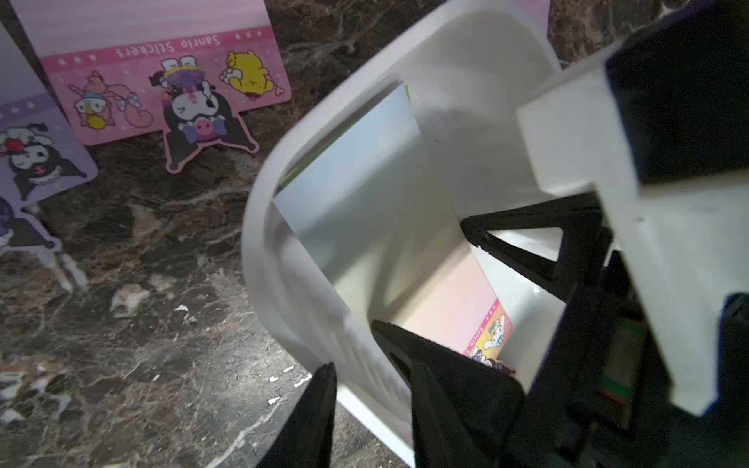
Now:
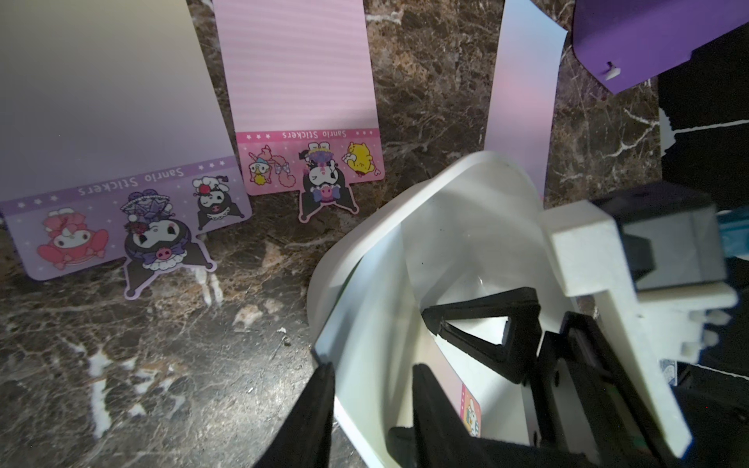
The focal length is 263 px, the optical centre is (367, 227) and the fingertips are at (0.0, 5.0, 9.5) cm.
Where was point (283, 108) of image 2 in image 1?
[106, 12]
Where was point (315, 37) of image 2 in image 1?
out of view
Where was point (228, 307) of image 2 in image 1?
[98, 291]
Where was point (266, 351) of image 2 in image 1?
[165, 334]
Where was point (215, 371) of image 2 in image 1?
[102, 364]
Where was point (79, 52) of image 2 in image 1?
out of view
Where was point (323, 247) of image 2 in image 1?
[217, 202]
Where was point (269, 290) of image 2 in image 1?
[151, 264]
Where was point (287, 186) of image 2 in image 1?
[141, 126]
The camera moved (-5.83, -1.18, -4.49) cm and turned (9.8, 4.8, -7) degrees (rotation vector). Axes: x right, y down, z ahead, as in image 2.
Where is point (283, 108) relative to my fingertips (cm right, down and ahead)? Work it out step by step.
Same point in image 1: (106, 12)
Lens distortion: small
With the camera's turn undone = (106, 12) rotated by (-9.8, -4.8, 7) degrees = (122, 37)
Parallax in x = 122 - 283 = -161 px
Pixels from centre = 122 - 367 = -245 px
Depth = (focal length * move right - pixels from centre * move ahead) / parallax = (263 * (-5.83) - (-245) * (-4.49)) / (-161) = (-1533.29 - 1100.05) / (-161) = -2633.34 / (-161) = 16.4 cm
Right of the camera: about -5.3 cm
Down from the camera: about -6.9 cm
From the fingertips = (right, down, depth) - fingertips = (-5.3, -6.9, 16.4) - (0.0, 5.0, 9.5) = (-5.3, -11.9, 6.9) cm
Between the fingers? no
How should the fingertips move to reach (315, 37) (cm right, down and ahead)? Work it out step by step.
Same point in image 1: out of view, so can't triangulate
Depth by eye: about 16.8 cm
Right of the camera: about -3.4 cm
Down from the camera: about -11.4 cm
From the fingertips = (right, down, depth) - fingertips = (-3.4, -11.4, 16.8) - (0.0, 5.0, 9.5) = (-3.4, -16.4, 7.3) cm
Between the fingers? no
